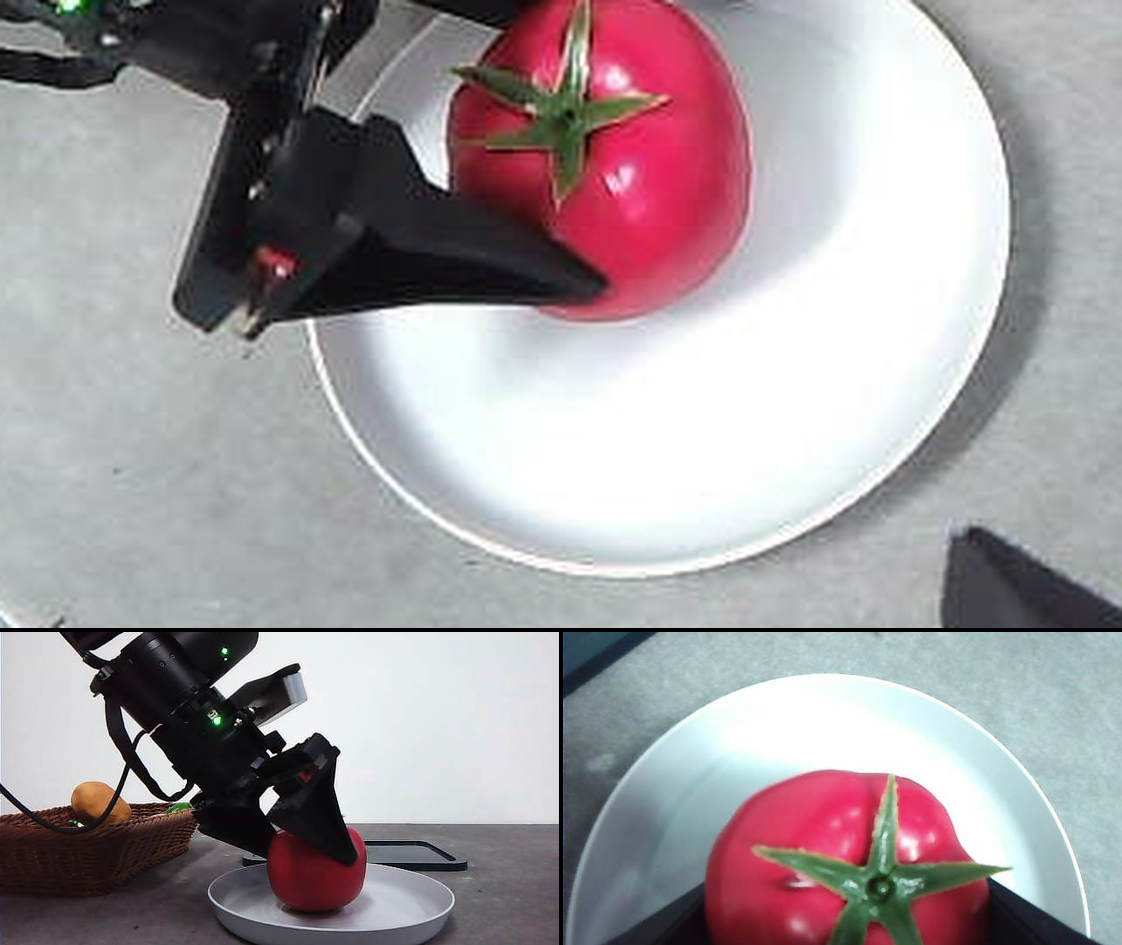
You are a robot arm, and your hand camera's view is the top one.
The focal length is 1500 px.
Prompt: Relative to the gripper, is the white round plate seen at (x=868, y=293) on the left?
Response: no

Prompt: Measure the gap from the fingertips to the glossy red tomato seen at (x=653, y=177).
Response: 22.4 cm

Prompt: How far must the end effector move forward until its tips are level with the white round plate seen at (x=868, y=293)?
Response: 24.1 cm

